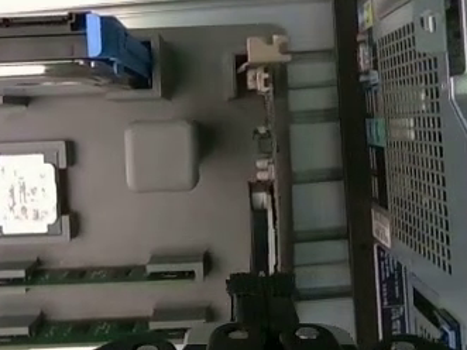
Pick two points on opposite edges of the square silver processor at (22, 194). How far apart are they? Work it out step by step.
Actual span ≈ 4.9 cm
Endpoints: (21, 155), (24, 233)
Span in the image = √((24 - 21)² + (233 - 155)²) = 78 px
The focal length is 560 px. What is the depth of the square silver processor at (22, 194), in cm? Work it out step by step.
Distance = focal length · actual span / span in the image = 560 · 4.9 / 78 = 35.2 cm
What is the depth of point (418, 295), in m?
0.337
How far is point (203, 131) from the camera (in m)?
0.362
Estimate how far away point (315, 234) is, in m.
0.373
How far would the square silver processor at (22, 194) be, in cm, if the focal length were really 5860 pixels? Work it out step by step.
Distance = focal length · actual span / span in the image = 5860 · 4.9 / 78 = 368.1 cm
